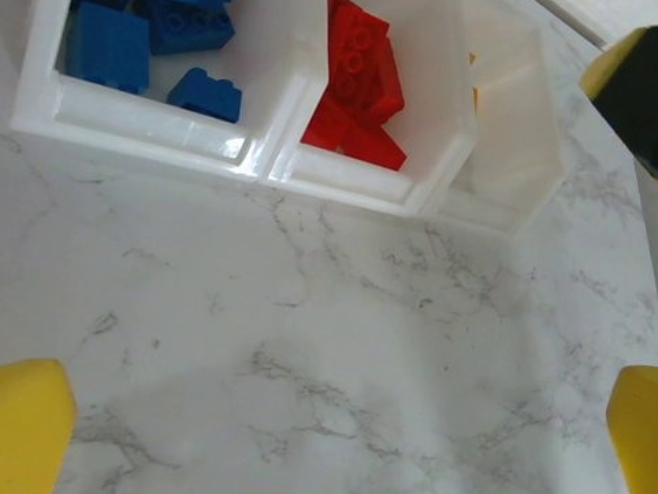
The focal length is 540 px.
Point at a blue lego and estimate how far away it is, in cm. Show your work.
Location: (201, 95)
Opposite edges: (178, 84), (240, 103)
Apparent span = sqrt((240 - 178)^2 + (103 - 84)^2) = 65 px
Actual span: about 3.3 cm
Depth = focal length * actual span / apparent span = 540 * 3.3 / 65 = 27.4 cm
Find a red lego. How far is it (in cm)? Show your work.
Location: (365, 143)
Opposite edges: (345, 136), (404, 154)
Apparent span = sqrt((404 - 345)^2 + (154 - 136)^2) = 62 px
Actual span: about 4.3 cm
Depth = focal length * actual span / apparent span = 540 * 4.3 / 62 = 37.5 cm
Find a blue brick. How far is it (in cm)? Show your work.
Location: (182, 28)
Opposite edges: (174, 53), (187, 5)
Apparent span = sqrt((187 - 174)^2 + (53 - 5)^2) = 50 px
Actual span: about 2.7 cm
Depth = focal length * actual span / apparent span = 540 * 2.7 / 50 = 29.2 cm
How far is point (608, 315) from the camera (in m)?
0.563
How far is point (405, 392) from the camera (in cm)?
36.1
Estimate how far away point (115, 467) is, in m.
0.242
